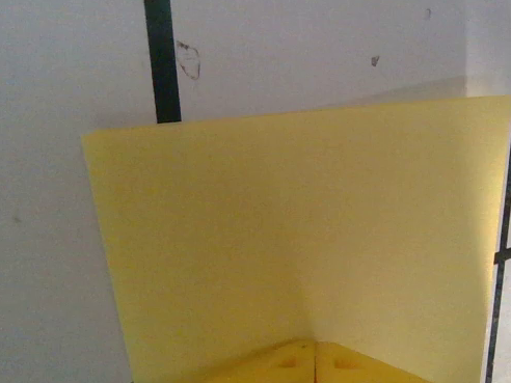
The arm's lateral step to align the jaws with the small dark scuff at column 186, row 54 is 2 cm to the left.
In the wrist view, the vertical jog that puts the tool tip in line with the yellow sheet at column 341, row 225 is 3 cm up.
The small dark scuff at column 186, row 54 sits 7 cm from the camera.
